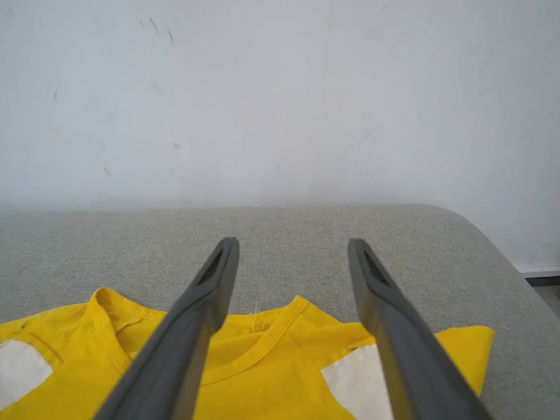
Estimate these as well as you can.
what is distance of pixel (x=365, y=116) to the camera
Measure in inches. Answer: Approximately 16.8 in
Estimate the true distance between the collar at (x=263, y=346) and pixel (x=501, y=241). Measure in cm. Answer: Approximately 62.8 cm
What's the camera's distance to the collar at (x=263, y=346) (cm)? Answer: Approximately 22.3 cm
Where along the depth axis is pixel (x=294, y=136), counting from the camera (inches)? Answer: Approximately 17.6 in
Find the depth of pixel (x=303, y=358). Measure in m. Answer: Approximately 0.216 m
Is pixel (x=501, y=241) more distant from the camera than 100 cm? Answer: No
